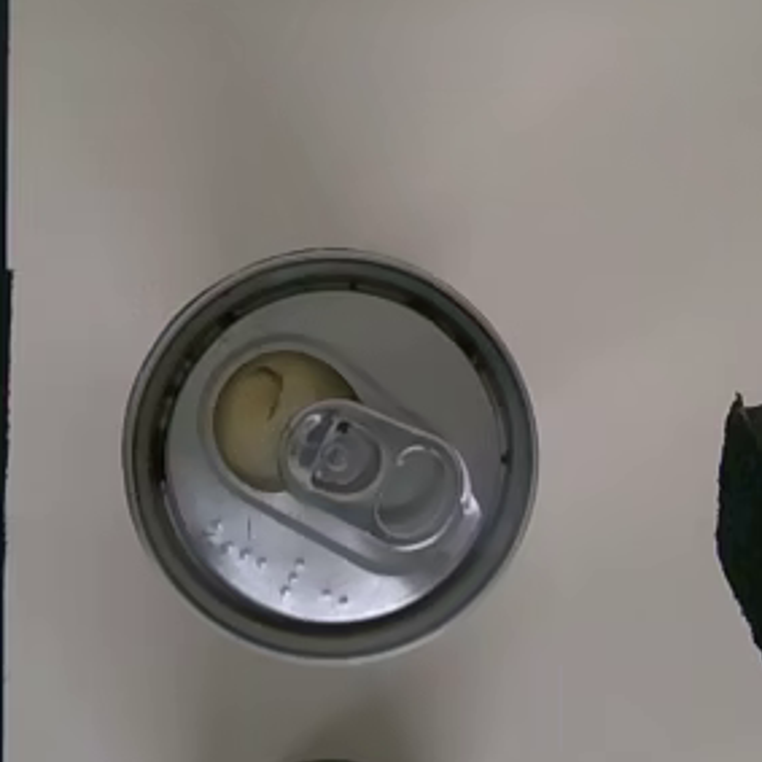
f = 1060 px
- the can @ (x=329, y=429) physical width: 5cm
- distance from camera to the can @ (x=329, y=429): 14cm
